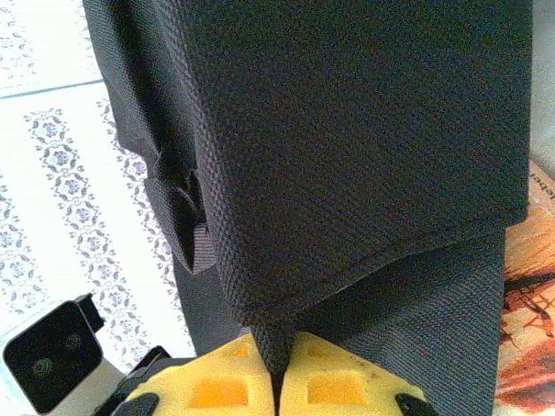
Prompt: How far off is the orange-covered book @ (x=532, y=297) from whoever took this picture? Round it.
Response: In camera coordinates, the orange-covered book @ (x=532, y=297) has a depth of 15 cm.

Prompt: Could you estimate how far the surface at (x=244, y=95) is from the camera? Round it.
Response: The surface at (x=244, y=95) appears at a camera distance of 7 cm.

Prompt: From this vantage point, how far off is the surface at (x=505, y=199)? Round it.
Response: From where the picture was taken, the surface at (x=505, y=199) is about 10 cm away.

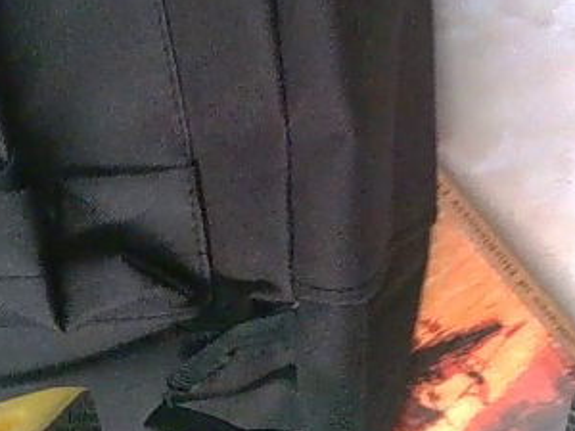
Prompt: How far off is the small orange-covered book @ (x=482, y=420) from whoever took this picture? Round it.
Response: In camera coordinates, the small orange-covered book @ (x=482, y=420) has a depth of 27 cm.

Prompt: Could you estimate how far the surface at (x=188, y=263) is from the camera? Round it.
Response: The surface at (x=188, y=263) appears at a camera distance of 22 cm.

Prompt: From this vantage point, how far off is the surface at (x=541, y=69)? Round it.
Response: From where the picture was taken, the surface at (x=541, y=69) is about 24 cm away.

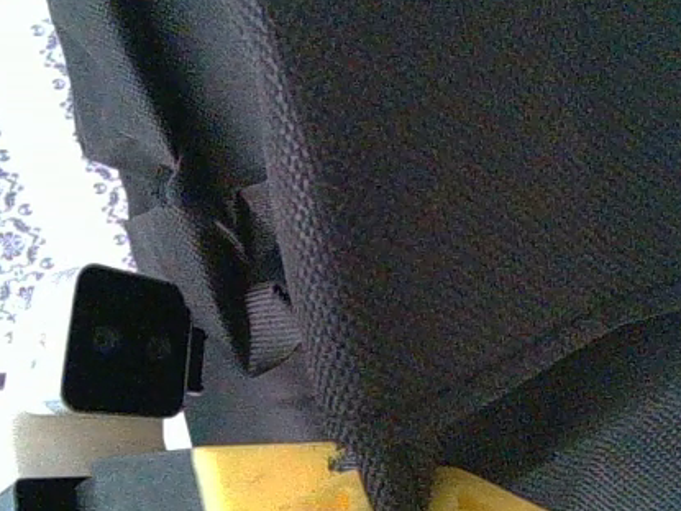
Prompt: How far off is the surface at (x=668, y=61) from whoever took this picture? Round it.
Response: In camera coordinates, the surface at (x=668, y=61) has a depth of 9 cm.

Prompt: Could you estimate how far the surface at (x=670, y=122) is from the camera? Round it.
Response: The surface at (x=670, y=122) appears at a camera distance of 9 cm.

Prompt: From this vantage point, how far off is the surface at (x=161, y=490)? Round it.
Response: From where the picture was taken, the surface at (x=161, y=490) is about 14 cm away.

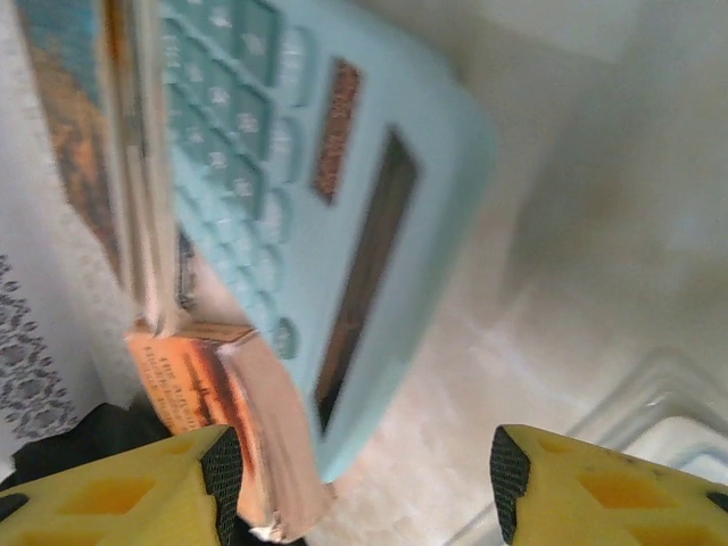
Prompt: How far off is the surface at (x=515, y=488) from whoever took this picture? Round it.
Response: In camera coordinates, the surface at (x=515, y=488) has a depth of 8 cm.

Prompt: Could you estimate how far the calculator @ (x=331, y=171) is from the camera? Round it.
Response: The calculator @ (x=331, y=171) appears at a camera distance of 11 cm.

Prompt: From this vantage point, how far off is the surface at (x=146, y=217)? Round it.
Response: From where the picture was taken, the surface at (x=146, y=217) is about 21 cm away.

